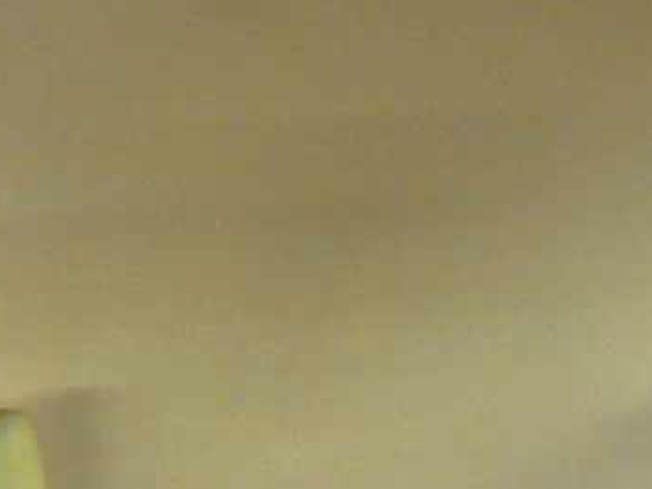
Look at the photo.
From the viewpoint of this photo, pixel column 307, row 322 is 4.3 in away.
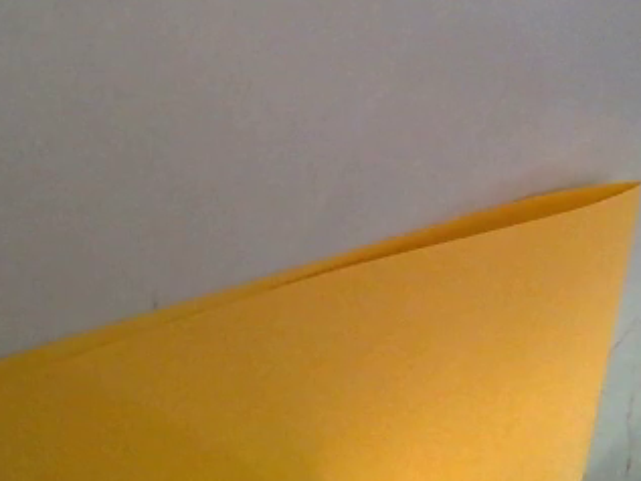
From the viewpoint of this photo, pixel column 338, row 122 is 3.1 in away.
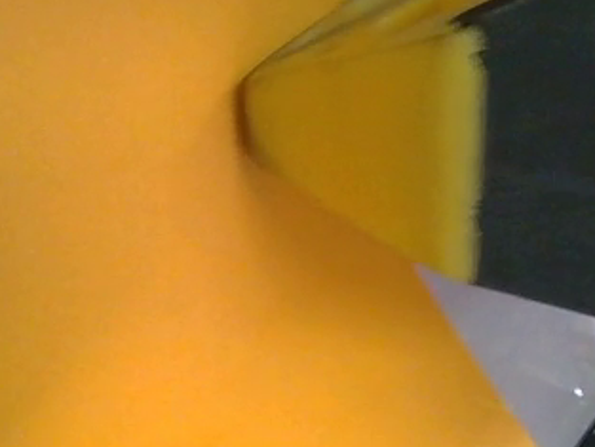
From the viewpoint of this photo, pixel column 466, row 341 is 8.4 in away.
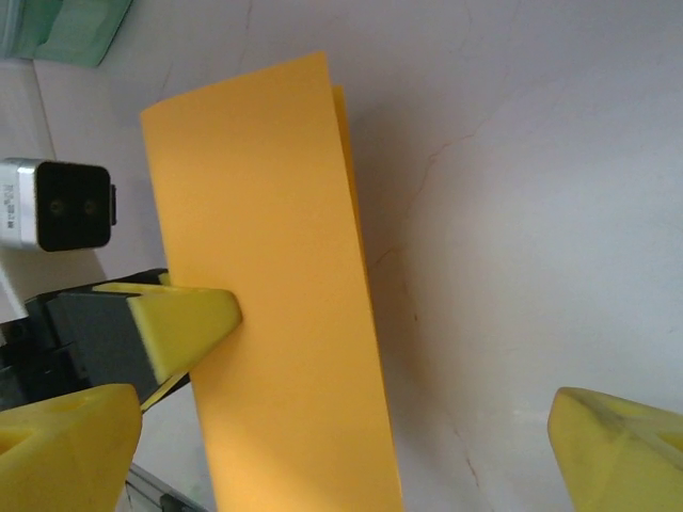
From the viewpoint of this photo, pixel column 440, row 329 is 7.8 in away.
